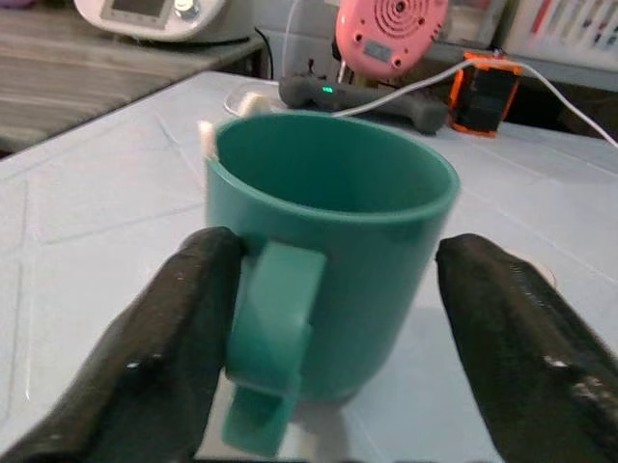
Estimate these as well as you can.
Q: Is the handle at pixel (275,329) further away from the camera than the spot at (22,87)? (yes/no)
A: No.
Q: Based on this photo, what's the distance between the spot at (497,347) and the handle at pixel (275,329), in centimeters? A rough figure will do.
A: 4 cm.
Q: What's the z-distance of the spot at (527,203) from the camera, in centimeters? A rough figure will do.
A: 35 cm.
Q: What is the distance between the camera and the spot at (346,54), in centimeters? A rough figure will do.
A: 50 cm.
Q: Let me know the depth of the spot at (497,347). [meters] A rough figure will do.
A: 0.07 m.
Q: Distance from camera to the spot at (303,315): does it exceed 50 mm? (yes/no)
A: Yes.
